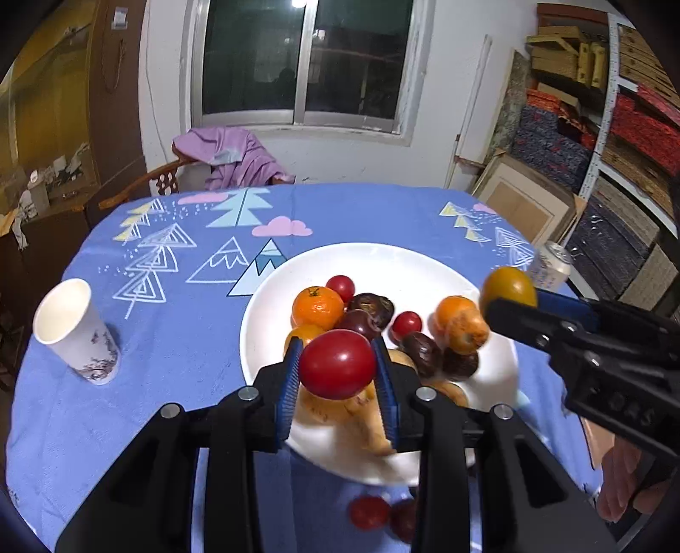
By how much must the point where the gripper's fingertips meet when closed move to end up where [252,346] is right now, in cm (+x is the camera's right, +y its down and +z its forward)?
(-6.5, 1.7, 6.3)

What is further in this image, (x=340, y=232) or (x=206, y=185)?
(x=206, y=185)

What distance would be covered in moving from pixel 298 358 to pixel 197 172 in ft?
4.14

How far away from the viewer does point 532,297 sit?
0.385ft

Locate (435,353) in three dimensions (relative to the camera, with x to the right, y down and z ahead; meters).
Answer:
(0.081, 0.059, 0.196)

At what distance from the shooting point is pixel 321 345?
0.10 m

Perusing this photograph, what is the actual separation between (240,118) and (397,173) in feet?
2.92

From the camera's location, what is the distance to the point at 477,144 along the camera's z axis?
47.71 inches

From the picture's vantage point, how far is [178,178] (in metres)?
1.05

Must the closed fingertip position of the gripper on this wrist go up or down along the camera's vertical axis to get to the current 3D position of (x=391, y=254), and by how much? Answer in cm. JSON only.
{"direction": "up", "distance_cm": 6.6}

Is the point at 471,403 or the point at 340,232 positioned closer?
the point at 471,403

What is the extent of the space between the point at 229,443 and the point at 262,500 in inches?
5.36

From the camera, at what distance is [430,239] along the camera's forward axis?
40.5cm

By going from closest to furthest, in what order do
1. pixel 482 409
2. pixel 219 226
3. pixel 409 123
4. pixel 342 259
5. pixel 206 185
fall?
pixel 482 409 → pixel 342 259 → pixel 219 226 → pixel 206 185 → pixel 409 123

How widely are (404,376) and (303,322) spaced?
5.35 inches

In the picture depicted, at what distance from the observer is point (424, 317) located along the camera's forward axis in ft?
0.88

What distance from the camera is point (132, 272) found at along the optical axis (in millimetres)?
275

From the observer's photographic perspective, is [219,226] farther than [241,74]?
No

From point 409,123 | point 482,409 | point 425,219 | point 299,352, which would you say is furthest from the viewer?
point 409,123

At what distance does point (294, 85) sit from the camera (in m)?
1.03

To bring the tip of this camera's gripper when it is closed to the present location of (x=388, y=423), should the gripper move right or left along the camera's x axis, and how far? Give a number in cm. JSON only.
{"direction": "right", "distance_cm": 1.7}

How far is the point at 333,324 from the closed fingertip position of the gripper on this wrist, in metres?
0.09

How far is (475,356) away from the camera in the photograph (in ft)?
0.68

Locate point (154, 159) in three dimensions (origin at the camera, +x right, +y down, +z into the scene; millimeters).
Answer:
(-912, -608, 981)

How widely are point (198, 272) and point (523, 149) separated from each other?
66.28 inches

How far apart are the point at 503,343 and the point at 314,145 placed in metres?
1.22

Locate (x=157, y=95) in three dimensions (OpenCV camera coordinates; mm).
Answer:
(-834, -860, 769)
